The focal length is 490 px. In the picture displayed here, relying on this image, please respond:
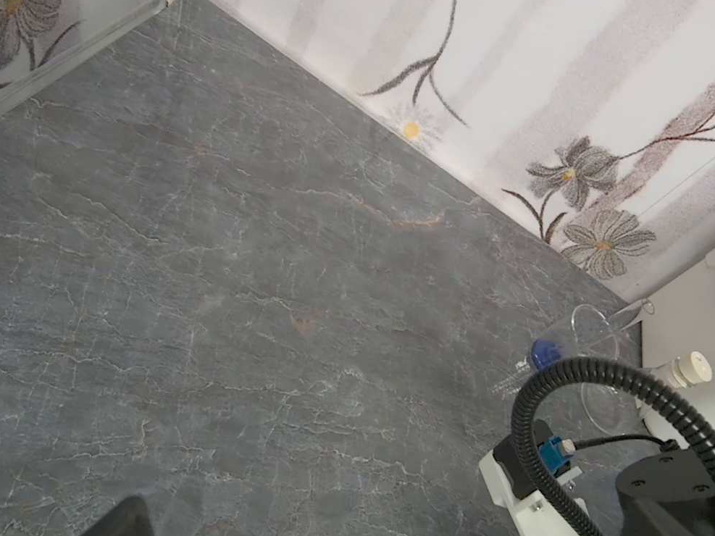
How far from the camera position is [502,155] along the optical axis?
0.583 metres

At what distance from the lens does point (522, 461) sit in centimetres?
28.0

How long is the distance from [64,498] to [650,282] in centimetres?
66.3

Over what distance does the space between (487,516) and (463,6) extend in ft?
1.492

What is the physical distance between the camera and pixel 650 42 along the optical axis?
45.9 cm

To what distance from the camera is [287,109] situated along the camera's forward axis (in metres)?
0.517

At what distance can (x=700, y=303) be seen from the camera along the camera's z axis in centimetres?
52.5

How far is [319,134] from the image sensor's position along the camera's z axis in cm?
52.0

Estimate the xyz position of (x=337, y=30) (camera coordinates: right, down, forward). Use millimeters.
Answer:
(-22, -256, 549)

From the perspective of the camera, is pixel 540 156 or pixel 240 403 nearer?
pixel 240 403

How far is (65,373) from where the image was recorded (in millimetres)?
324

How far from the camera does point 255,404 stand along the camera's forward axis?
0.363 meters

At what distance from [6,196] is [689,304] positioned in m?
0.664

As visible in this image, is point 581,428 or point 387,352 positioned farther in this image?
point 581,428

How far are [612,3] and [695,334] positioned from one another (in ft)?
1.094

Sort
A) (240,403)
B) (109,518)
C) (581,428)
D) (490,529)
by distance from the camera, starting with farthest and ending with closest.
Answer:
(581,428) > (490,529) > (240,403) > (109,518)

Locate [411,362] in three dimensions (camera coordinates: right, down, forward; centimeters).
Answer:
(5.0, 7.9, 43.8)

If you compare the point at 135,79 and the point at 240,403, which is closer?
the point at 240,403

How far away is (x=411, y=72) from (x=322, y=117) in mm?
117

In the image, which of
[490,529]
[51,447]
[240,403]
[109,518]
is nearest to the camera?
[109,518]

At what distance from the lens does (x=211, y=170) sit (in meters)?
0.441

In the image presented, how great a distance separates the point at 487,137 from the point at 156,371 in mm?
432

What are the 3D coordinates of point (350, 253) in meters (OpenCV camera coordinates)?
(-0.005, -0.014, 0.466)
